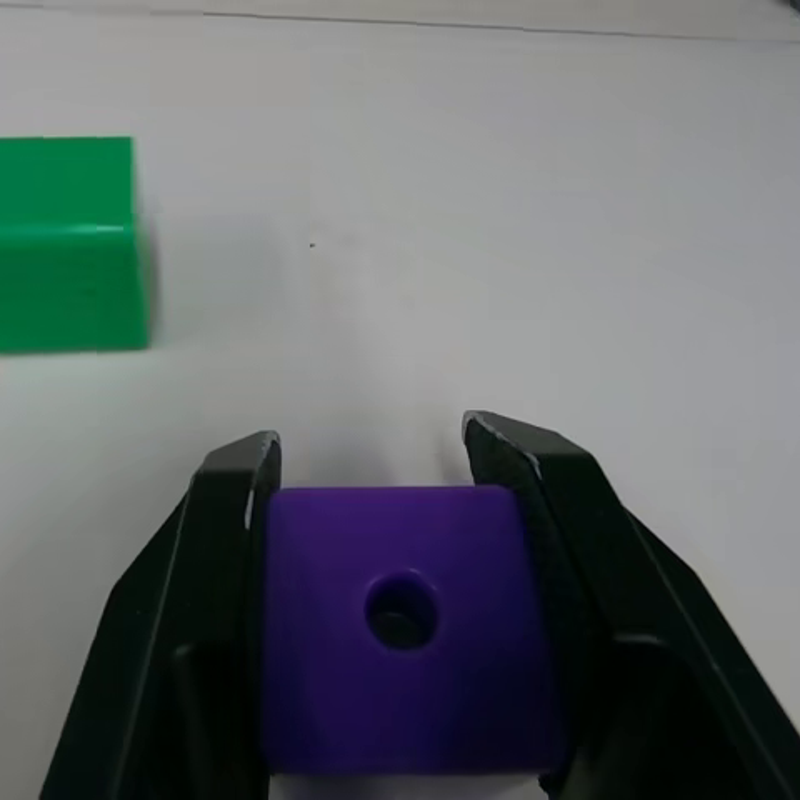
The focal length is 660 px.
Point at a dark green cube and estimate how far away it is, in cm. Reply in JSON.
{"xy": [50, 244], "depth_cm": 10.9}
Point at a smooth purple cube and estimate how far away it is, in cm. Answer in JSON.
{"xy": [407, 627], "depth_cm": 7.6}
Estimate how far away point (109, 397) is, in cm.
12.1
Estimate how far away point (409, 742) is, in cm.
6.4
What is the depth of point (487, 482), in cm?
9.2
